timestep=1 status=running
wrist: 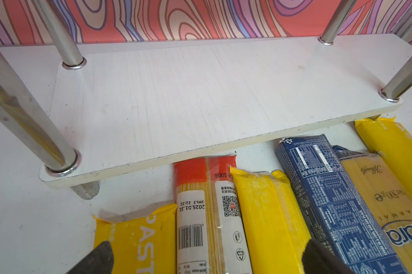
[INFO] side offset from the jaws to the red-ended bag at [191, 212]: Left: 15 millimeters
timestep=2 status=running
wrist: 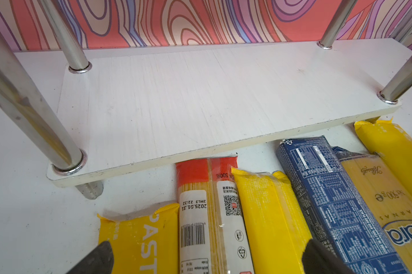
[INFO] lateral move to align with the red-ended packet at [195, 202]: Left: 11 millimeters
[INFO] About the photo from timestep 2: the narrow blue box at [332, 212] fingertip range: 196 millimeters
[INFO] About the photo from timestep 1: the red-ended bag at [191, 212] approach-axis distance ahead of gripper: 97 millimeters
